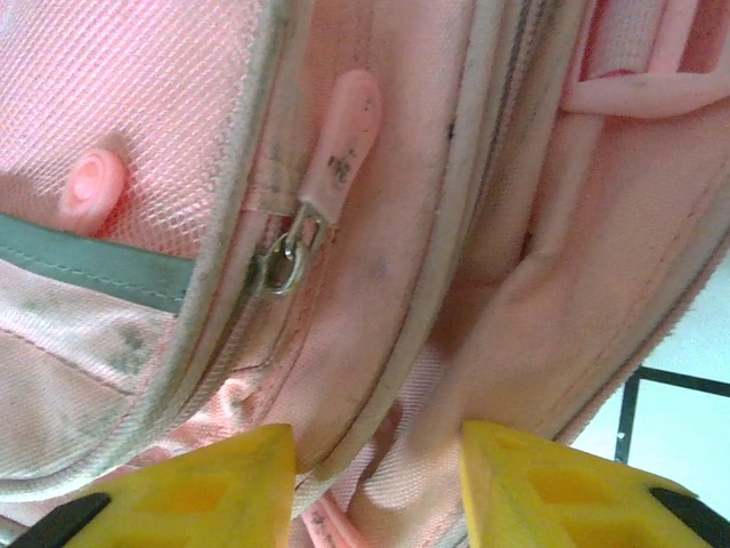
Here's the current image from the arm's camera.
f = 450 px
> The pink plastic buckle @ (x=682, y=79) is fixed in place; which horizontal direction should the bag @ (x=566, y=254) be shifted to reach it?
right
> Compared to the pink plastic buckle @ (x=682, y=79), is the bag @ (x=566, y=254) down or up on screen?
down
